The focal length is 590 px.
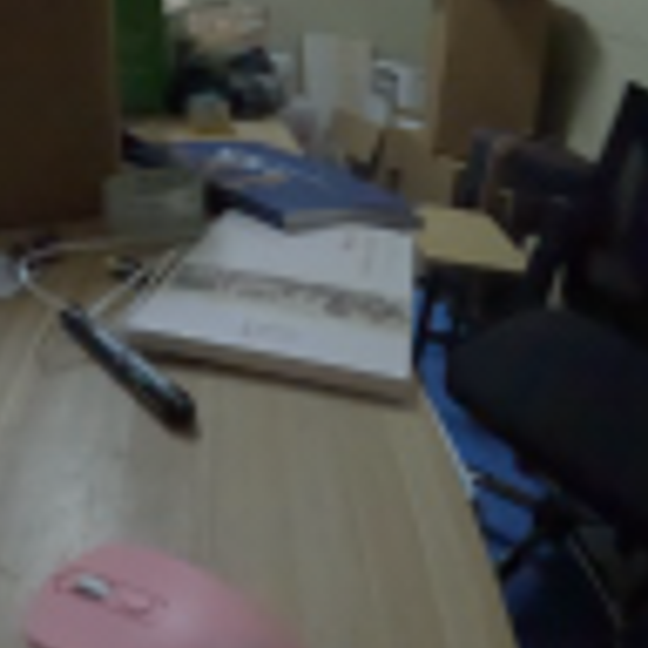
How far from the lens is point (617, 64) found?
5.286 ft

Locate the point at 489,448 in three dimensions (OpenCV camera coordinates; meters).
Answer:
(0.435, 0.297, 1.461)

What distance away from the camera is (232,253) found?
1.523ft

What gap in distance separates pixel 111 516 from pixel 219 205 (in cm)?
39.3

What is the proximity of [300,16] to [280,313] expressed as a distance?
11.539 feet

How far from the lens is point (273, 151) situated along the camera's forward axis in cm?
76.2

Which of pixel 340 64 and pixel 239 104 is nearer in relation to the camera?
pixel 239 104

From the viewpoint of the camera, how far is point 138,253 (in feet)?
1.621

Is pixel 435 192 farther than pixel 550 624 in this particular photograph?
Yes

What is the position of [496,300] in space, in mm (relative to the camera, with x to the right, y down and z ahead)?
(490, -84, 1631)

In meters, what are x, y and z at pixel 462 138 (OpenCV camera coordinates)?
(0.528, -0.692, 2.058)

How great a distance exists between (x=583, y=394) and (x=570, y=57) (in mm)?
1598

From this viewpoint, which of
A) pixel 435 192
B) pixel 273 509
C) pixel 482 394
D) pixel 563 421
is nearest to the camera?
pixel 273 509

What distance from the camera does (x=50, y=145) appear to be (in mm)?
515

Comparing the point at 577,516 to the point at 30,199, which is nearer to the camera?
the point at 30,199

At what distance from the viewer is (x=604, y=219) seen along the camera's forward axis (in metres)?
1.127

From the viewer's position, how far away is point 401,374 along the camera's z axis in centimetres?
34.8

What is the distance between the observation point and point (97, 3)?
46.4 cm

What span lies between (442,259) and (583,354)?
428mm

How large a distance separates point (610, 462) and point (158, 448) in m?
0.707

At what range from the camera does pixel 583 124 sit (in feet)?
6.162

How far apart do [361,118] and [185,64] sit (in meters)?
1.700

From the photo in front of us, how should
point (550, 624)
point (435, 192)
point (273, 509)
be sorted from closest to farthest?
point (273, 509) < point (550, 624) < point (435, 192)
